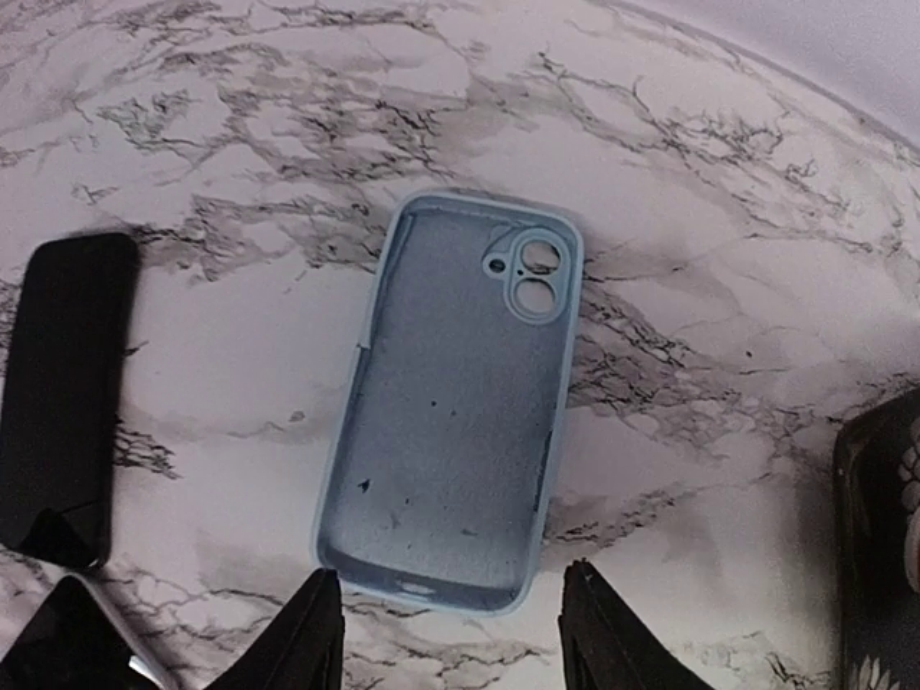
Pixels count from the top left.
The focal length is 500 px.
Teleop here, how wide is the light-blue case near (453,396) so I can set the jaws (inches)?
I'd put it at 3.0 inches.
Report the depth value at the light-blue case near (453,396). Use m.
Depth: 0.180 meters.
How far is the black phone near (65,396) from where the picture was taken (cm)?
About 16.6 centimeters.
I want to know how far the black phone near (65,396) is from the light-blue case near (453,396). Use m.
Somewhere around 0.165 meters.
